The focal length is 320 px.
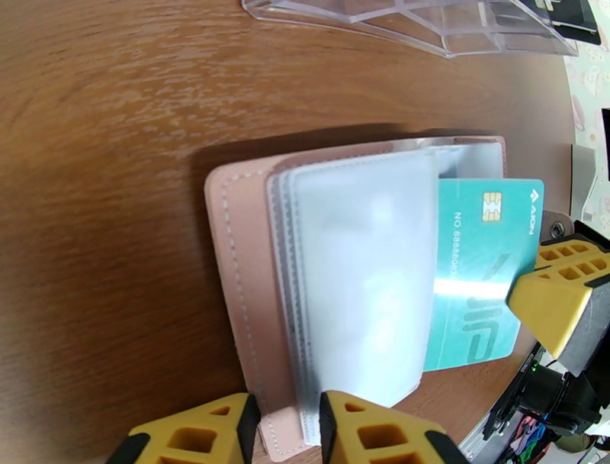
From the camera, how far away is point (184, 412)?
72 millimetres

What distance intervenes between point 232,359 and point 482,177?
12.1 centimetres

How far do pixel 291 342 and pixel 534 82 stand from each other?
27.7 centimetres

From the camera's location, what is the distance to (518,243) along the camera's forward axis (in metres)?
0.098

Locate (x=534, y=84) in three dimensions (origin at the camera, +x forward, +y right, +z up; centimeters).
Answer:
(18.2, 20.5, 13.1)

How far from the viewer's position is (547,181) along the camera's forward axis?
21.8 centimetres

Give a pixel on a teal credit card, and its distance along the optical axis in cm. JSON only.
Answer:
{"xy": [488, 252], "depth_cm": 10.0}

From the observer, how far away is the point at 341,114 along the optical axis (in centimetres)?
8.6

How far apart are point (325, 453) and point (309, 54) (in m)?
0.113

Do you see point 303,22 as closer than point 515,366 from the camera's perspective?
Yes

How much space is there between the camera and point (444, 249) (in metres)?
0.102

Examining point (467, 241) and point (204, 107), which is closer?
point (204, 107)

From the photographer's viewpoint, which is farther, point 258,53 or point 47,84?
point 258,53

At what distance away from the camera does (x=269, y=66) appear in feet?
0.236

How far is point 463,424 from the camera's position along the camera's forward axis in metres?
0.213

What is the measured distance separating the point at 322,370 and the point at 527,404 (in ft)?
1.304

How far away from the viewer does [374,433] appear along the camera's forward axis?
0.069 metres

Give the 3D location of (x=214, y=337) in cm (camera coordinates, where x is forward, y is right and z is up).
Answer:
(7.9, -2.0, -2.5)
